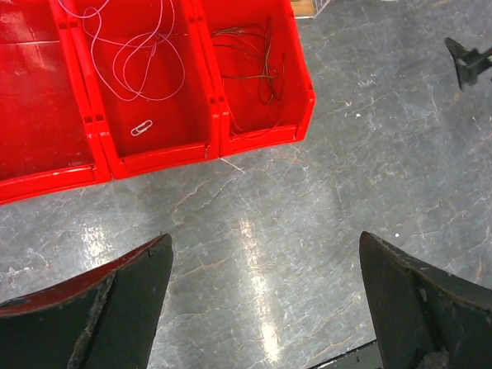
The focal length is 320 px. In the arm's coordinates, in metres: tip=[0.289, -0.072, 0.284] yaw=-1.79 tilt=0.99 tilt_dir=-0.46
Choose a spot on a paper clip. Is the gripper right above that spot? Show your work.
Paper clip: at (142, 128)
Where the gripper would land: (190, 231)
Error right in the picture ≈ -0.059 m
Error up in the picture ≈ 0.124 m
Picture right, in the arm's axes = (cos(yaw), sin(yaw)) = (cos(-1.79), sin(-1.79)) = (-0.217, -0.976)
Picture up, in the arm's axes = (-sin(yaw), cos(yaw)) = (0.976, -0.217)
Move = error right × picture right + error up × picture up = -0.059 × (-0.217, -0.976) + 0.124 × (0.976, -0.217) = (0.134, 0.031) m
New position = tip + move = (0.289, -0.072) + (0.134, 0.031) = (0.423, -0.041) m
Distance to move = √(0.134² + 0.031²) = 0.138 m
Lined up (within 0.02 m)? 0.138 ≥ 0.02, so no
